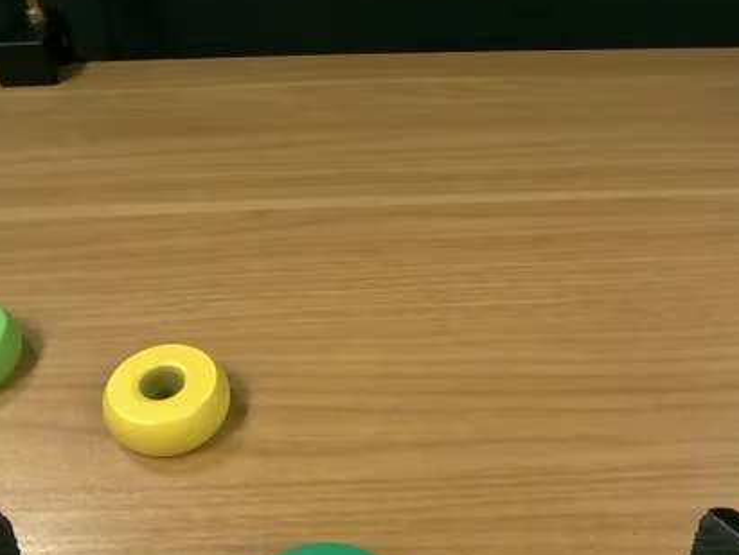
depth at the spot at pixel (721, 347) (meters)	0.32
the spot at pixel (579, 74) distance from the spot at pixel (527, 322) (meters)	0.31
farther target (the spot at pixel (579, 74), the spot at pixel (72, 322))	spot at pixel (579, 74)
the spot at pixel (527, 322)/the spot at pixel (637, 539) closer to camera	spot at pixel (637, 539)
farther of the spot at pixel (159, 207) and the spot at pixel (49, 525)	spot at pixel (159, 207)
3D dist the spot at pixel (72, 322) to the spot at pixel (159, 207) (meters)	0.10
